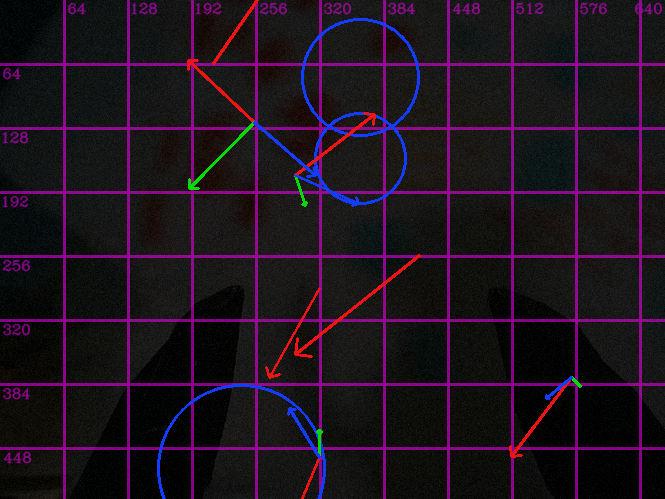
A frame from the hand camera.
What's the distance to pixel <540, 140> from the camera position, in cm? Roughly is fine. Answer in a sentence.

It's 18 cm away.

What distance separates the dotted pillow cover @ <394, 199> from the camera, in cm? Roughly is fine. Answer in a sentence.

The camera is 19 cm from the dotted pillow cover @ <394, 199>.

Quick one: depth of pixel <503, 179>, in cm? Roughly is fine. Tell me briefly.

About 18 cm from the camera.

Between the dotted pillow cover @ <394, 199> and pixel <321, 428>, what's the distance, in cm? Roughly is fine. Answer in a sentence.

They're about 10 cm apart.

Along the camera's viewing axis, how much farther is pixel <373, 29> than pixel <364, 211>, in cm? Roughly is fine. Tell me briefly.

Estimated 3 cm.

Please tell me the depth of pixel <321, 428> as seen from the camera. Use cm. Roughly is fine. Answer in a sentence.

Its depth is about 18 cm.

